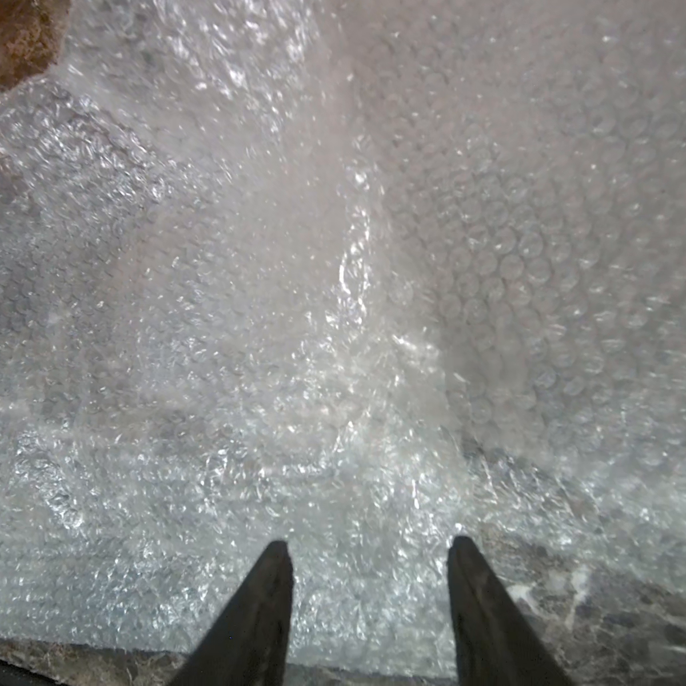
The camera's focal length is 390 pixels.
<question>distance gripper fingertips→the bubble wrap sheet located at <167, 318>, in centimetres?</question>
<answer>17.2 centimetres</answer>
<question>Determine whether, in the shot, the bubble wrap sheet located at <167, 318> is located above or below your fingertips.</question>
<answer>above</answer>
